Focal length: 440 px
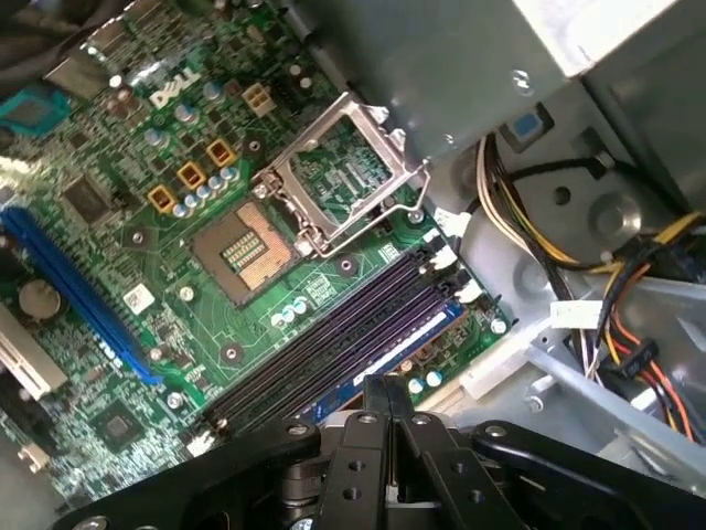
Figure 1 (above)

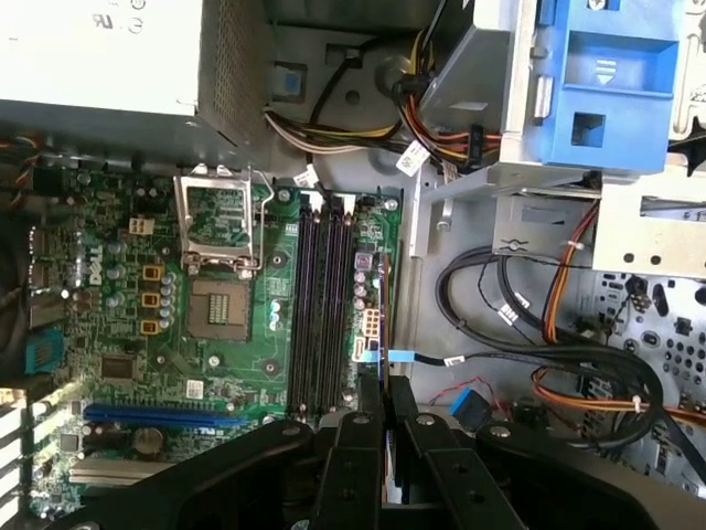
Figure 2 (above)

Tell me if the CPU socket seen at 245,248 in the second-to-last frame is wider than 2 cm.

Yes.

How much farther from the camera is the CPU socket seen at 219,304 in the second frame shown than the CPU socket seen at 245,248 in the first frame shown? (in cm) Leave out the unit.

7.5

